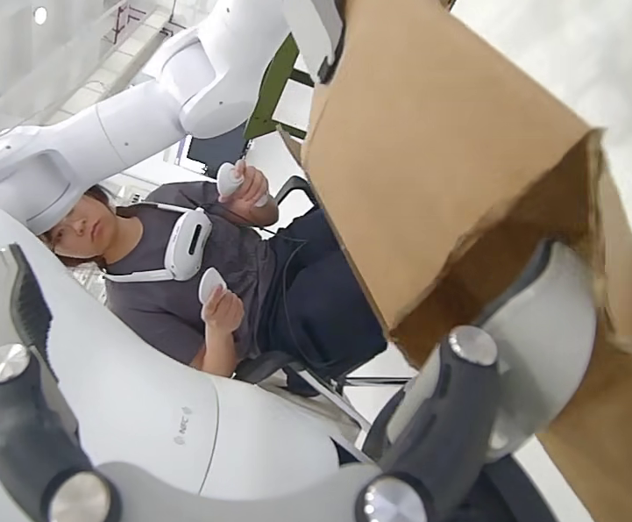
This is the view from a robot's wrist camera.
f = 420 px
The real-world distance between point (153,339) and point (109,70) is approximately 254 inches.
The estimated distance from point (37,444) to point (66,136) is 21 inches.
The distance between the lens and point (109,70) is 226 inches.
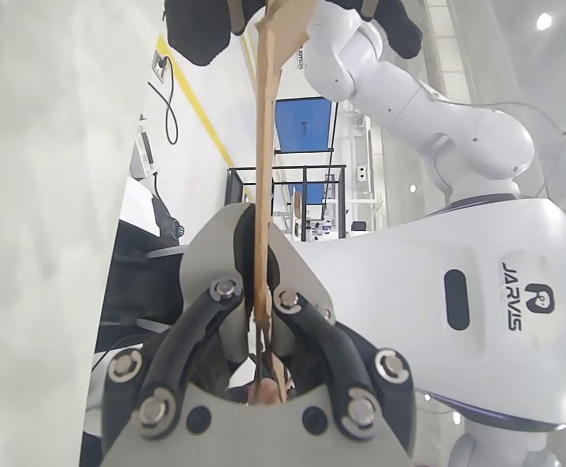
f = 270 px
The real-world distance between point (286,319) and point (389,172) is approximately 213 inches.
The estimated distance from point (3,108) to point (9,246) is 4 inches.
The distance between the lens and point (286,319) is 3 inches.
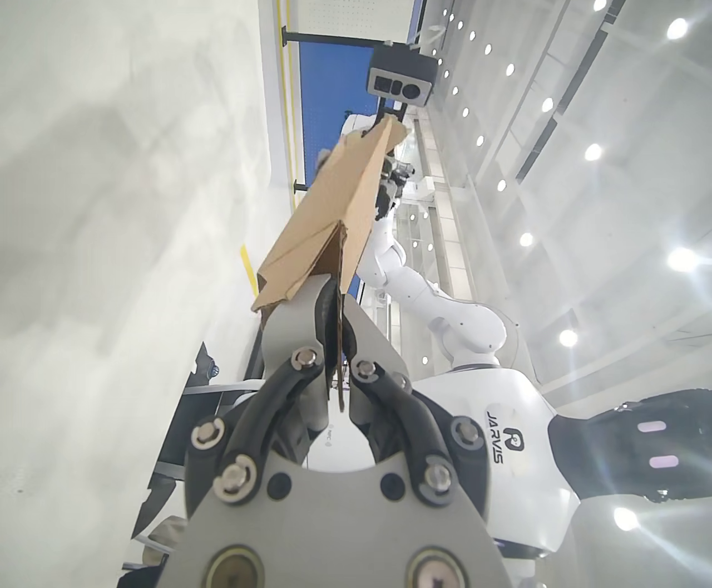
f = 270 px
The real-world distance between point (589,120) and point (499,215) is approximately 72 inches.
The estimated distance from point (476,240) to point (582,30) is 130 inches.
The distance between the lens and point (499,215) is 192 inches.
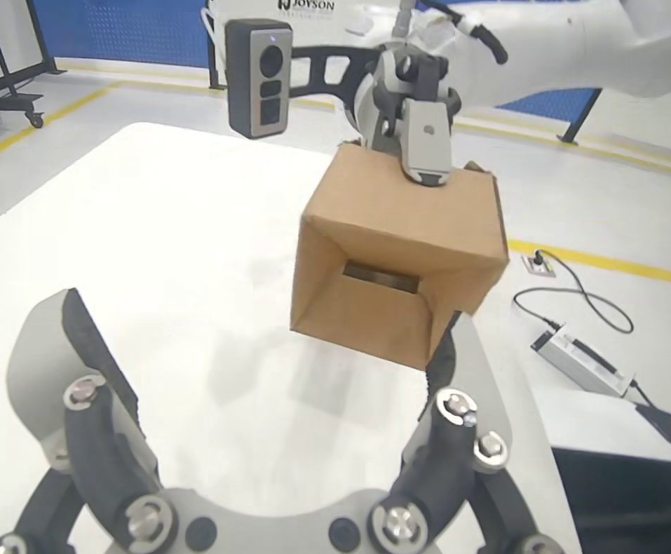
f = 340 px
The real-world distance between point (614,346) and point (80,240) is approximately 64 inches.
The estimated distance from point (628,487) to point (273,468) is 26 inches.
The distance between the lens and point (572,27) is 13 inches.
